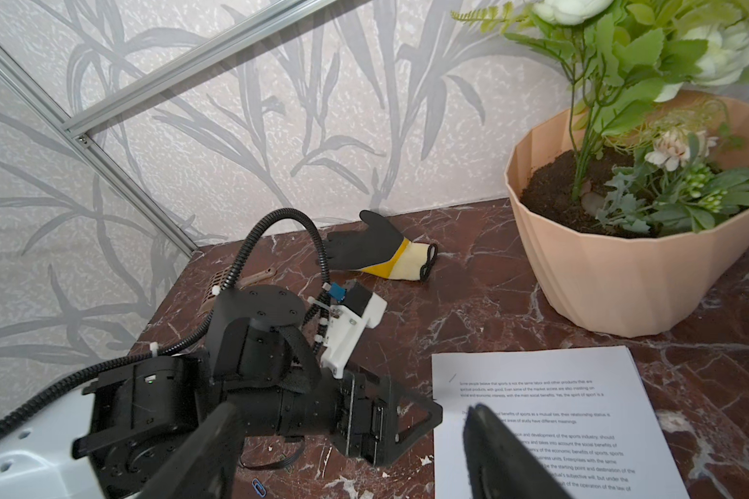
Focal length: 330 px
Q: Side offset from my fingertips to the pot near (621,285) in cm? Return JSON. Positive means right.
A: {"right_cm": 23.8}
Q: Estimate how far from the lens the pot is. Report lengths in cm. Return JSON.
A: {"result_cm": 28.9}
